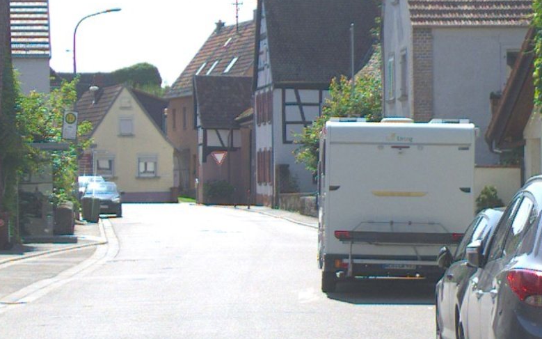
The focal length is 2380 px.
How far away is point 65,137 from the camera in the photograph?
72.1 metres

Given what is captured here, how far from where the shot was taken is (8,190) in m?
59.7

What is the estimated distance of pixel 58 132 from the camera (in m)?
72.0

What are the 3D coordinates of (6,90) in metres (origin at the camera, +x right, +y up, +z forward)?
(-6.73, 2.00, 60.68)

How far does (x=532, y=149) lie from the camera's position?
193 feet

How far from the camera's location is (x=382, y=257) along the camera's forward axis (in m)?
35.9

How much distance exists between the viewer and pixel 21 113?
60.6 meters

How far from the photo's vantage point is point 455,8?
6604 cm

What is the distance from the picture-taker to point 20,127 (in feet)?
200

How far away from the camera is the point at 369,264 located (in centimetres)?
3578
